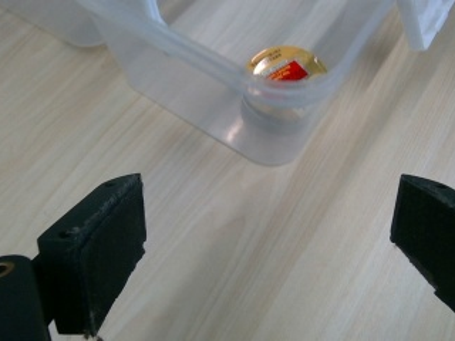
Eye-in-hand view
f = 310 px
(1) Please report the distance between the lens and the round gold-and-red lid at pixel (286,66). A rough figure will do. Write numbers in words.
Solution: two hundred forty-five millimetres
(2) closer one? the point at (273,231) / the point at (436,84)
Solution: the point at (273,231)
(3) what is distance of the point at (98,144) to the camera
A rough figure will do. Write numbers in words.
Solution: two hundred fifty-five millimetres
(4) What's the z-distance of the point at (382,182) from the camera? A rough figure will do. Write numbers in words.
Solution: two hundred thirty-three millimetres
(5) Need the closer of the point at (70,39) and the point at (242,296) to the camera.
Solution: the point at (242,296)
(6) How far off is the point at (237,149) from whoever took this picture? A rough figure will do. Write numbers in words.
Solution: two hundred forty-seven millimetres
